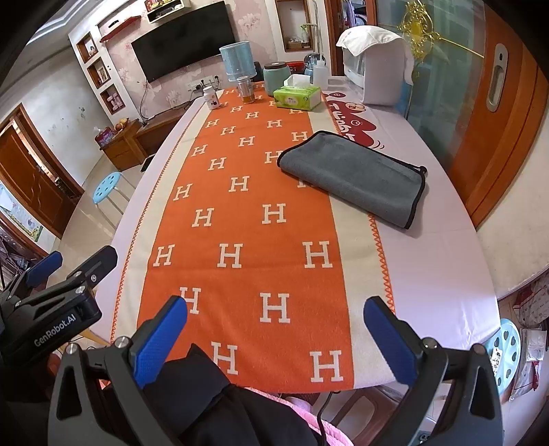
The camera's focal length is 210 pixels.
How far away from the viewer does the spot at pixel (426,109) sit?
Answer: about 45.3 centimeters
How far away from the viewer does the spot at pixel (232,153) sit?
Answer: about 51.9 centimeters
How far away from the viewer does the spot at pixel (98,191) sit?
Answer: about 116.4 centimeters
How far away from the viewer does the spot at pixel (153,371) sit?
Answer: about 6.8 centimeters
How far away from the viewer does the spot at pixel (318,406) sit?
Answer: about 70.7 centimeters
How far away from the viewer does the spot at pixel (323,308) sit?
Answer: about 28.5 centimeters
